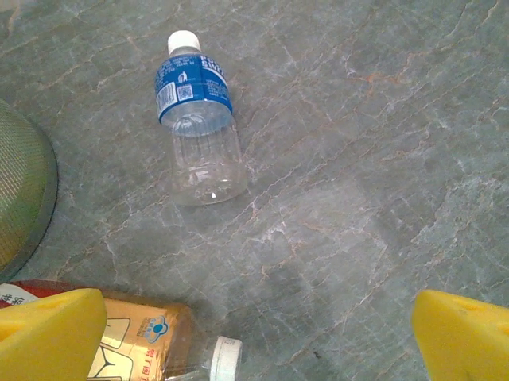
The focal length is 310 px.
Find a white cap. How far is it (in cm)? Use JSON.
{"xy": [227, 356], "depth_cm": 20.7}
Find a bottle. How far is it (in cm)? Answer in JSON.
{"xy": [195, 110], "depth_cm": 24.4}
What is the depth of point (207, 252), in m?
0.274
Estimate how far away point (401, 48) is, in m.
0.317
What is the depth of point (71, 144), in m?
0.315
